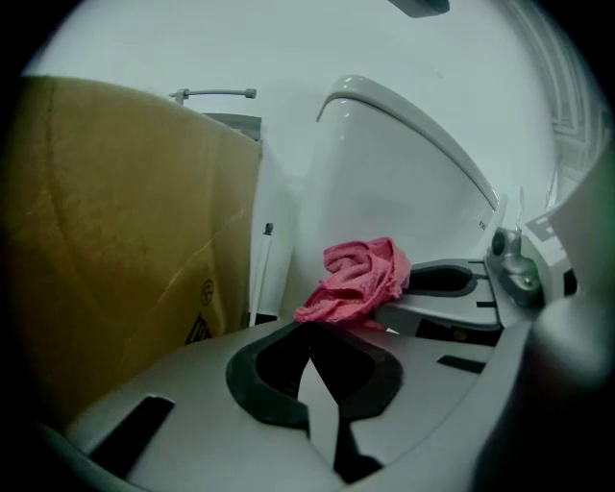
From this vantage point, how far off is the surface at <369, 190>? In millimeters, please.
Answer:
Close to 135 mm.
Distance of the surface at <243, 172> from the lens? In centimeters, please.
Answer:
Roughly 20.6 cm from the viewpoint.
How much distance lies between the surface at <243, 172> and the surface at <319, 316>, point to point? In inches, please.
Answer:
Looks like 9.0 in.
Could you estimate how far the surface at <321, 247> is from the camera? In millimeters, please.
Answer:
Somewhere near 166 mm.
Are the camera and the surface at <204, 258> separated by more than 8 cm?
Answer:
Yes
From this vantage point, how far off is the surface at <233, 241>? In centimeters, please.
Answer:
23.8 cm from the camera.
